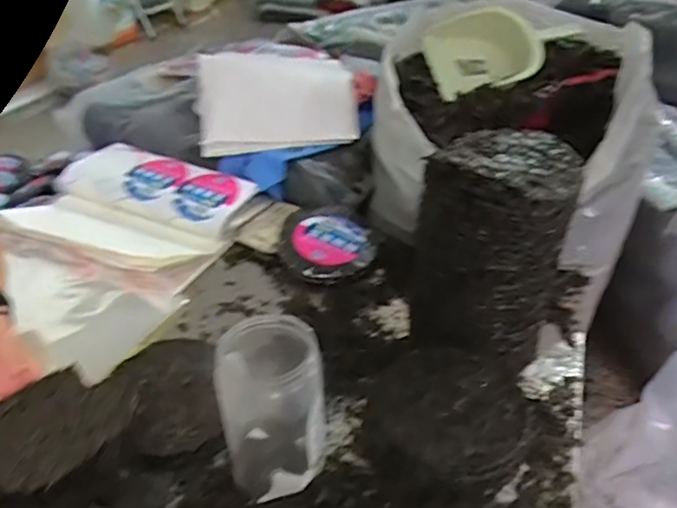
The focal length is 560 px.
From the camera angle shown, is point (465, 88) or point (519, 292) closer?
point (519, 292)

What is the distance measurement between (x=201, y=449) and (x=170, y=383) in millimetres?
106

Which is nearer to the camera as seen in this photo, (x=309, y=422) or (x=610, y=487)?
(x=309, y=422)

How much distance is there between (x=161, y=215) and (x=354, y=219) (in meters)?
0.409

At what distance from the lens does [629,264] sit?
1244mm

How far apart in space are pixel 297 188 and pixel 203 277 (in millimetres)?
293

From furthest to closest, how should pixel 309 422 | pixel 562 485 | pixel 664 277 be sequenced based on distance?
pixel 664 277 > pixel 562 485 > pixel 309 422

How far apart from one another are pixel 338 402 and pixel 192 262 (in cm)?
42.4

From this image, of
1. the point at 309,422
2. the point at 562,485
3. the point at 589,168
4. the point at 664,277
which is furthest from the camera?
the point at 664,277

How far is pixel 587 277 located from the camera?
1.118m

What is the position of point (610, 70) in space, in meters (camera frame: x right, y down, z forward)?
(0.545, -0.367, 1.130)

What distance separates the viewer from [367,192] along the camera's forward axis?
4.164 ft

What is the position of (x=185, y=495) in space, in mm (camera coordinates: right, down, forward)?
(-203, 319, 746)

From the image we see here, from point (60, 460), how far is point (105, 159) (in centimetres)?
85.2

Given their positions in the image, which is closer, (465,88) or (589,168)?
(589,168)

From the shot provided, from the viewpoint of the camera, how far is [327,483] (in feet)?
2.320

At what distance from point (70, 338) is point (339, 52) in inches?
50.18

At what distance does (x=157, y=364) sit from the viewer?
873 mm

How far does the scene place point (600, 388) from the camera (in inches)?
66.76

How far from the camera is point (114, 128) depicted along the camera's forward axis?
4.938 feet

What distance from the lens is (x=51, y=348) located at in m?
1.003

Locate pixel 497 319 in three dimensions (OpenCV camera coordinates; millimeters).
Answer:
(230, 94, 814)

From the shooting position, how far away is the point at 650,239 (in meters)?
1.163
